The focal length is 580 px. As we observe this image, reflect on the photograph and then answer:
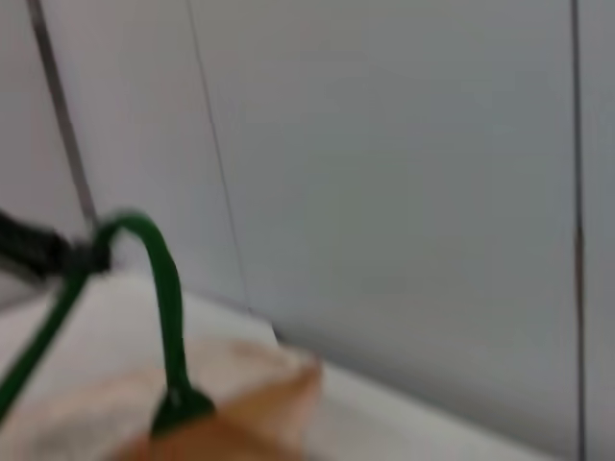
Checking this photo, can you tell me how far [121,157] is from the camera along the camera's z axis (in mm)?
772

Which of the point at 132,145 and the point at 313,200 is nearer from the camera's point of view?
the point at 313,200

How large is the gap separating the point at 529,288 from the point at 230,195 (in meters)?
0.334

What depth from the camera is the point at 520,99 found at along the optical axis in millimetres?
339

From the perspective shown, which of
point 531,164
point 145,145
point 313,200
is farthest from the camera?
point 145,145

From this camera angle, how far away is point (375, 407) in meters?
0.462

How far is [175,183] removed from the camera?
0.687m

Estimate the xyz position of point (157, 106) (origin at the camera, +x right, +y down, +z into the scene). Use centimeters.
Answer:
(-17.7, -14.2, 66.2)

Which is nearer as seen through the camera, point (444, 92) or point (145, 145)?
point (444, 92)

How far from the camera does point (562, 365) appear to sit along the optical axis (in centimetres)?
37.3

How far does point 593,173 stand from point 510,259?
0.079m

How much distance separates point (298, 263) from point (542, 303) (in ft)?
0.801

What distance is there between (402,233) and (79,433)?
11.56 inches

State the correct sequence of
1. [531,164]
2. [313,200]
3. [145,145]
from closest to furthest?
[531,164], [313,200], [145,145]

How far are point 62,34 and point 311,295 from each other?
0.525m

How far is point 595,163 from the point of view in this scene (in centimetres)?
31.9

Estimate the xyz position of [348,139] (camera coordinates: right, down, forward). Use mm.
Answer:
(27, -72, 453)

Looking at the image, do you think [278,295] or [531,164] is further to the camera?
[278,295]

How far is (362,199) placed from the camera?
46.0 cm

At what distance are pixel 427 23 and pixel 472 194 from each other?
0.370 ft

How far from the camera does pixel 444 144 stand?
387 mm

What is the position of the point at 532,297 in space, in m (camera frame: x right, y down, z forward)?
(0.139, 0.042, 0.374)

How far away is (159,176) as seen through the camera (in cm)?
71.0
